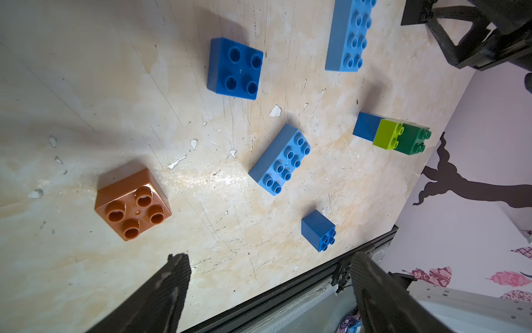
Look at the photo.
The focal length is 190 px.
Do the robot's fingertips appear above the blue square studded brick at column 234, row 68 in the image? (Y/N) N
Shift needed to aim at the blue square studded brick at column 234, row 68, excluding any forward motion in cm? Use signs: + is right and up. (-2.2, 8.3)
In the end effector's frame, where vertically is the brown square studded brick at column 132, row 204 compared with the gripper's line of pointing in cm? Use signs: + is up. 1.1
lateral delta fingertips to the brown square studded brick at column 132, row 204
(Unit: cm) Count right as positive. -8.6
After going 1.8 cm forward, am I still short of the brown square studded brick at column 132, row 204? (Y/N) Y
